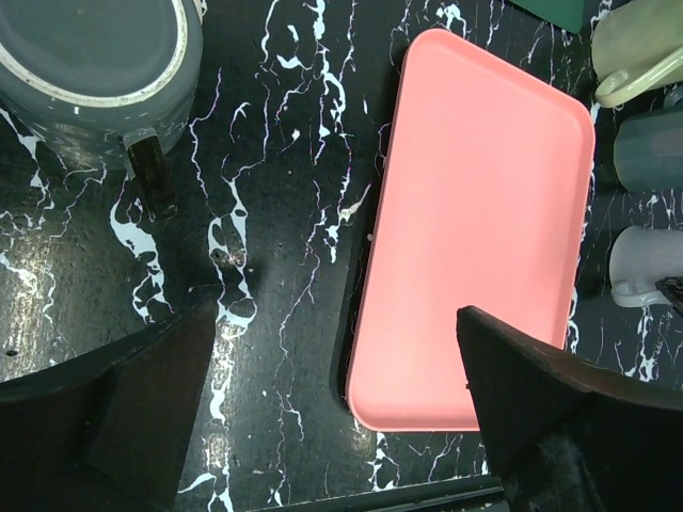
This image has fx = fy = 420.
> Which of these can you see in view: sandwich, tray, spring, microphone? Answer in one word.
Tray
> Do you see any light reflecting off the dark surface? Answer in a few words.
Yes, some glare at lower left
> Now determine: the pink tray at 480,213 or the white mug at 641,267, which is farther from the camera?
The white mug.
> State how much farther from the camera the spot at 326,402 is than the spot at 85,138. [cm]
12.7 cm.
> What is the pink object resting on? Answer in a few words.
A black surface with white veins
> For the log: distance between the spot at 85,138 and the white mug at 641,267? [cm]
47.1 cm.
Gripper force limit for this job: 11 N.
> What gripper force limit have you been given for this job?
The gripper force limit is 11 N.
